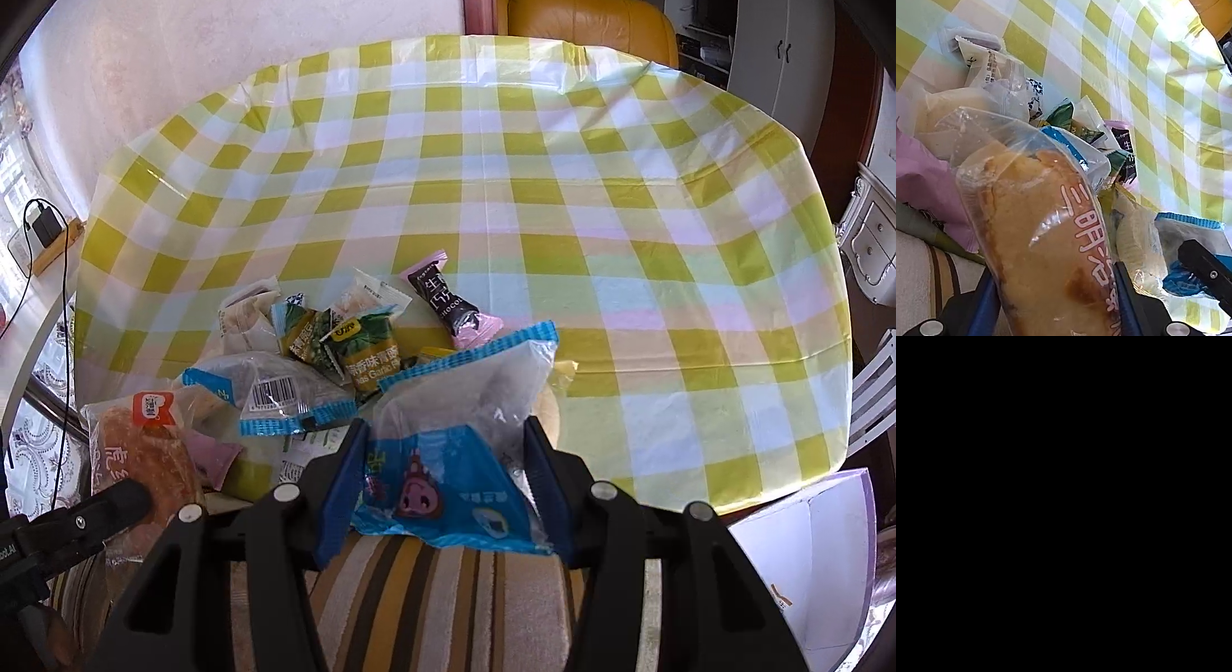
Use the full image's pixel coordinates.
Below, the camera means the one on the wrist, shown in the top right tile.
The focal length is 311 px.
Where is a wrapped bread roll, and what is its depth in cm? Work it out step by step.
Position in the image: (1049, 262)
Endpoints: (986, 258), (1099, 211)
Size in the image = √((1099 − 986)² + (258 − 211)²) = 122 px
Real size ≈ 4.3 cm
Depth = focal length × real size / size in the image = 311 × 4.3 / 122 = 11.0 cm
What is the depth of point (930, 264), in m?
0.138
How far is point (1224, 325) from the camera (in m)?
0.484
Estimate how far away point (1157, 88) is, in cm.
54.7
